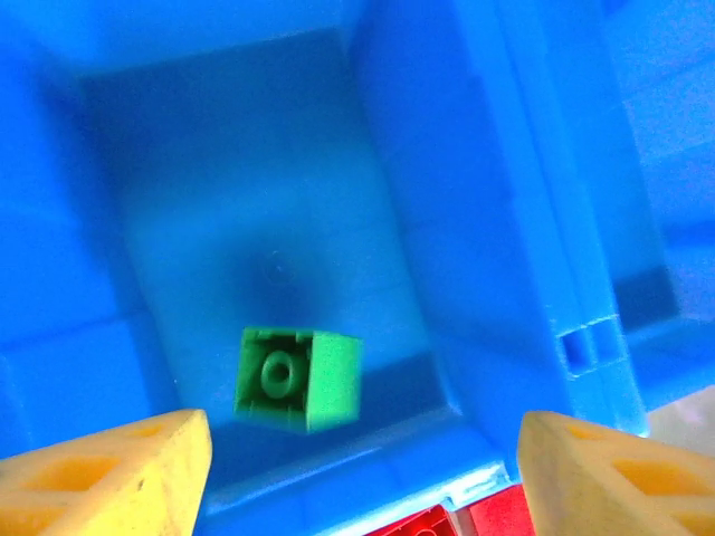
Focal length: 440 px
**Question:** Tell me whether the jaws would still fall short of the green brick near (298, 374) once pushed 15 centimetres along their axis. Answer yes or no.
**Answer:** No.

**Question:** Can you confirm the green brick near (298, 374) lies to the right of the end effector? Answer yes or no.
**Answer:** No.

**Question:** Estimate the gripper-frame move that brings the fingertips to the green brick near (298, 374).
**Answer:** Left: 2.6 centimetres, down: 5.1 centimetres, forward: 6.4 centimetres.

